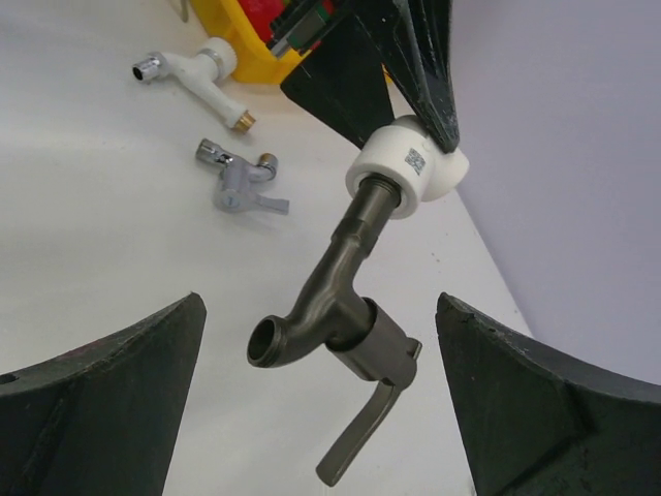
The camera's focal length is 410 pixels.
Q1. If the image is revealed gradually from the bottom up, which of the silvery faucet at (244, 186) or the white-bodied faucet at (202, 78) appears first?
A1. the silvery faucet

Q2. If the screen darkens row by row starting at the top, which of the silvery faucet at (244, 186) or the white-bodied faucet at (202, 78) goes dark first?
A2. the white-bodied faucet

